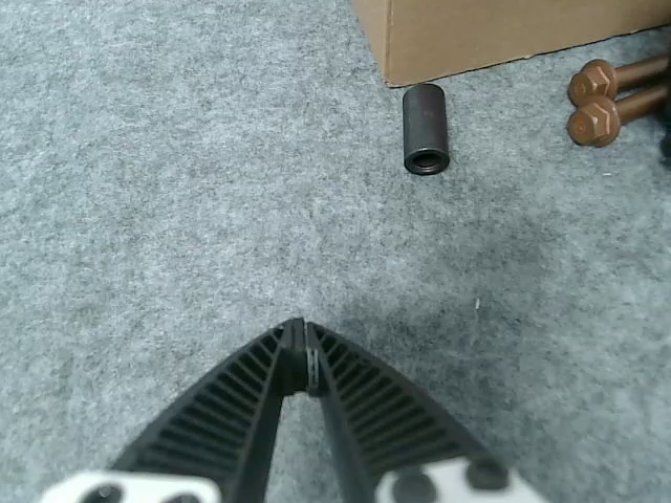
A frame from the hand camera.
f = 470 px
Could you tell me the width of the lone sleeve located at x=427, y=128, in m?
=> I'd say 0.018 meters.
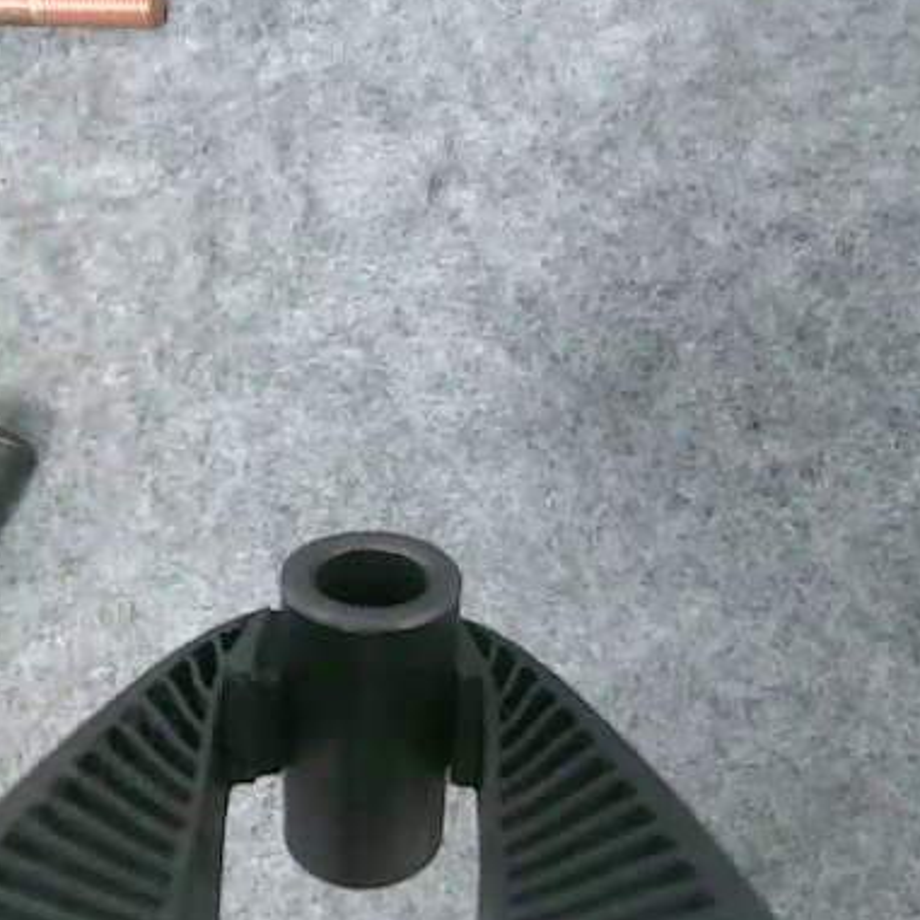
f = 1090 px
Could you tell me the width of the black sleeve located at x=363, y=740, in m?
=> I'd say 0.020 meters.
